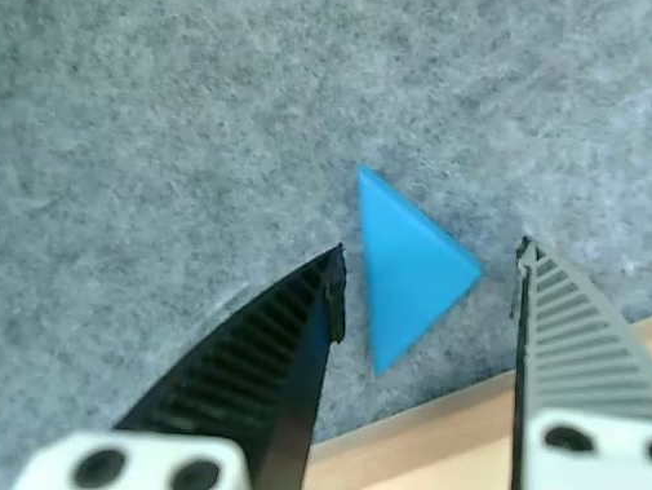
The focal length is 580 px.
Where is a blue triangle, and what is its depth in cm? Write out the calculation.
Position in the image: (399, 272)
Edges: (366, 271), (477, 262)
Apparent size = sqrt((477 - 366)^2 + (271 - 262)^2) = 111 px
True size ≈ 2.4 cm
Distance from the camera = focal length * true size / apparent size = 580 * 2.4 / 111 = 12.5 cm
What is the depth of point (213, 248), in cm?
13.6
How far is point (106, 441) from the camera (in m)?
0.07
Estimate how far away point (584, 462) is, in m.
0.07
